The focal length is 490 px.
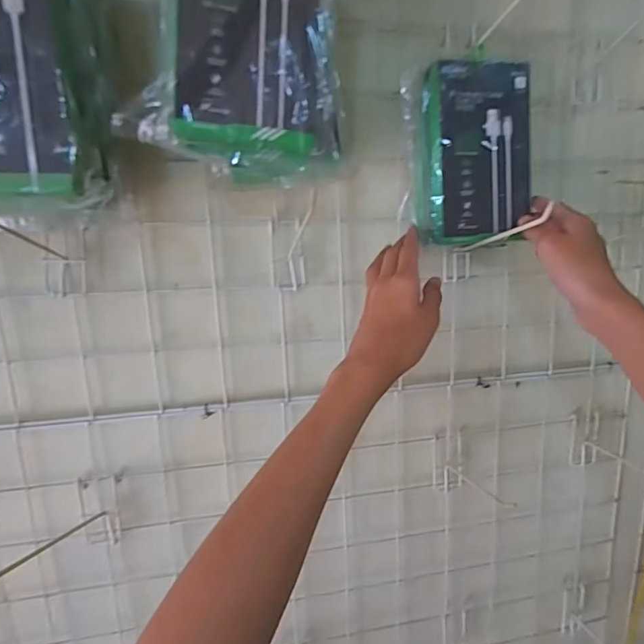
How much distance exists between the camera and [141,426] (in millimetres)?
500

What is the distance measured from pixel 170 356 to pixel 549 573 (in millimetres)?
546

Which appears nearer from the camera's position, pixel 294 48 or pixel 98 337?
pixel 294 48

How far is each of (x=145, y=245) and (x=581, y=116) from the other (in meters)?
0.454

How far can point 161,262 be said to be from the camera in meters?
0.467

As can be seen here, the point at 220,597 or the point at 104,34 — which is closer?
the point at 220,597

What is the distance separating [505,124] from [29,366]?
48.4cm

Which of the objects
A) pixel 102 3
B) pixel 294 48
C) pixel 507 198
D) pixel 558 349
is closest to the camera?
pixel 294 48

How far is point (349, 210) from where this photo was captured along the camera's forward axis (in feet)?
1.589

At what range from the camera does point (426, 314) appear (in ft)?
1.202

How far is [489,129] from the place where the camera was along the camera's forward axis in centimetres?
42.1

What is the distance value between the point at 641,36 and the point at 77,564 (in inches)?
30.90

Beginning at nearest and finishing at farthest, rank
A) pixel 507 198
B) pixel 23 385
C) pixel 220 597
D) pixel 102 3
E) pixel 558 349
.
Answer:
pixel 220 597 → pixel 102 3 → pixel 507 198 → pixel 23 385 → pixel 558 349

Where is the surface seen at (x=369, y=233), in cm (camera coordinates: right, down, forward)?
(5.0, -9.0, 49.2)

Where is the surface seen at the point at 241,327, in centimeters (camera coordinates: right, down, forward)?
(-7.6, 0.5, 49.1)

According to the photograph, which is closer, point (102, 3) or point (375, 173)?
point (102, 3)

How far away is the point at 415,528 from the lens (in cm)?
56.8

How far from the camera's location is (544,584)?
62.4 cm

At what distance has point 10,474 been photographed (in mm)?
488

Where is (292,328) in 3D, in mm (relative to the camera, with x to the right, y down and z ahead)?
(-28, 6, 502)

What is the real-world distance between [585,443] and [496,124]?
389mm

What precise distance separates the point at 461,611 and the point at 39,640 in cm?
46.3

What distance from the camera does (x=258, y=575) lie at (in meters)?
0.261
